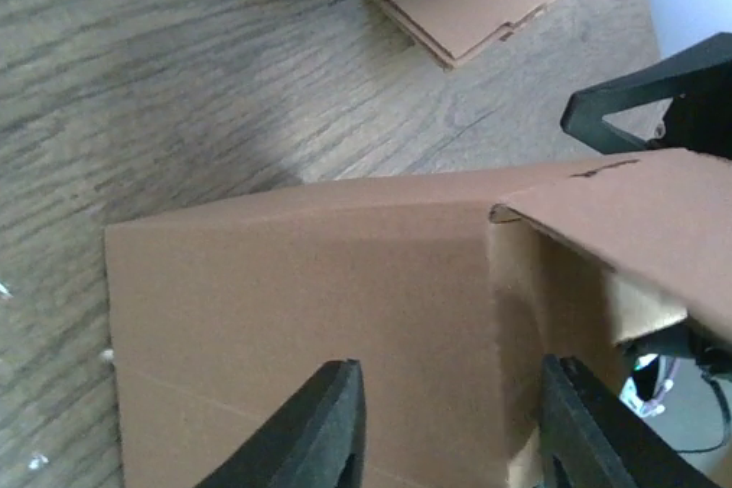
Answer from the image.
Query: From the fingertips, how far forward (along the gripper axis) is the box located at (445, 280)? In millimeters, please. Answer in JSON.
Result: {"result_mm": 11}
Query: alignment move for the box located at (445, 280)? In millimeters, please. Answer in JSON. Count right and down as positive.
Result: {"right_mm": -1, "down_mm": -15}
